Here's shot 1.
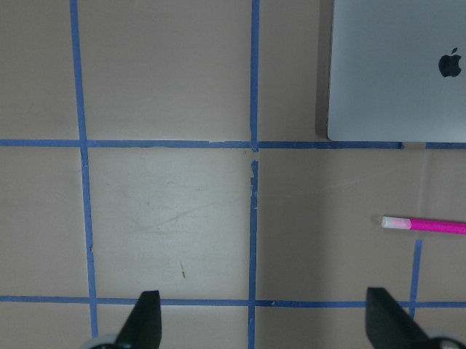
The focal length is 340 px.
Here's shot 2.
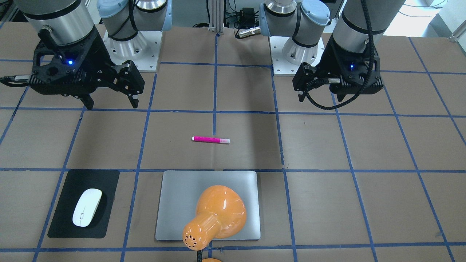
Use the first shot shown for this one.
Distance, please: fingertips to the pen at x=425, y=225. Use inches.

About 15.8 inches.

